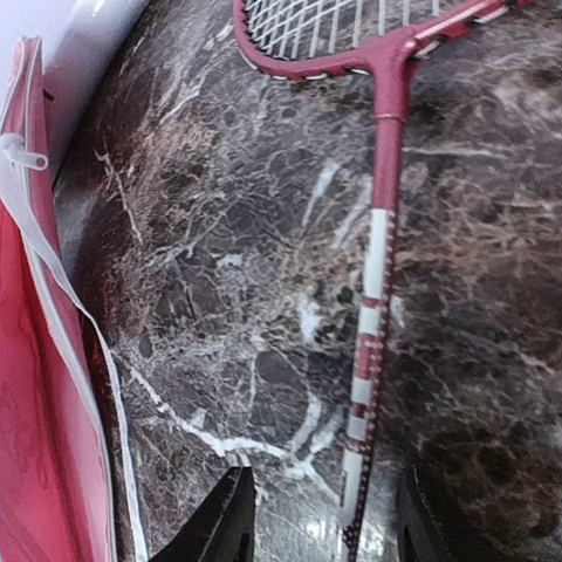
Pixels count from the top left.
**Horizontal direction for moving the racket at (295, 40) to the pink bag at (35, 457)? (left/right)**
left

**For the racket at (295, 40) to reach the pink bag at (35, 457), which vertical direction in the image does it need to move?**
down

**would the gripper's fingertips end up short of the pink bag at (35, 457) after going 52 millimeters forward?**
yes

